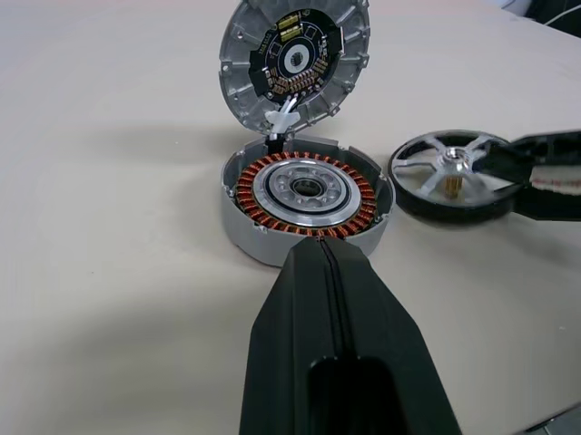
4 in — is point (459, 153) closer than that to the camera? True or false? false
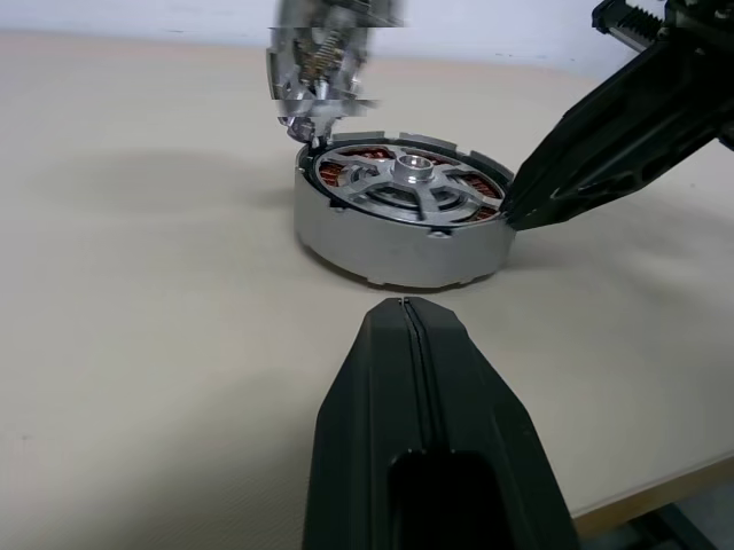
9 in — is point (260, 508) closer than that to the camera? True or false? true
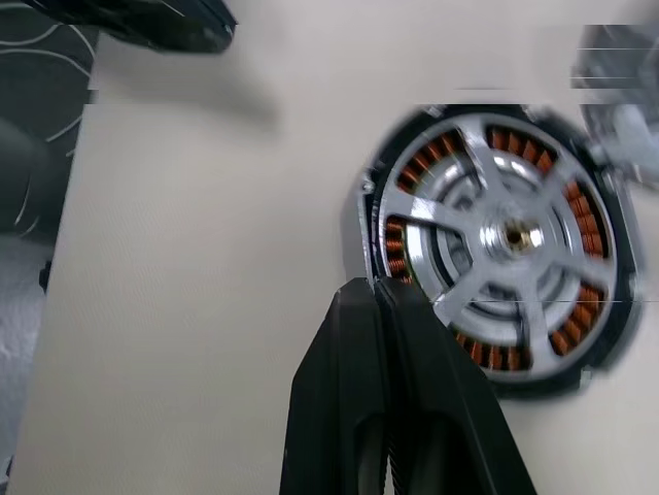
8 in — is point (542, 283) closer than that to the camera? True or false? true
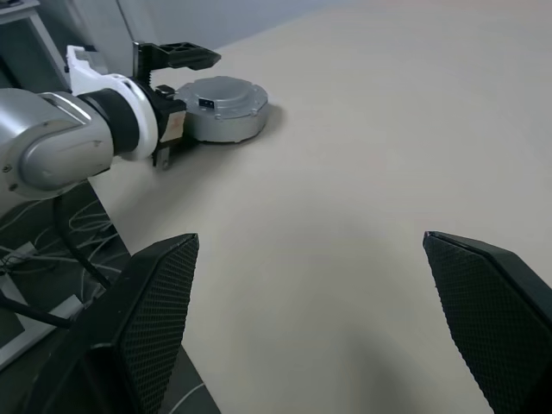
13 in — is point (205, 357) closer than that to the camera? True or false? true
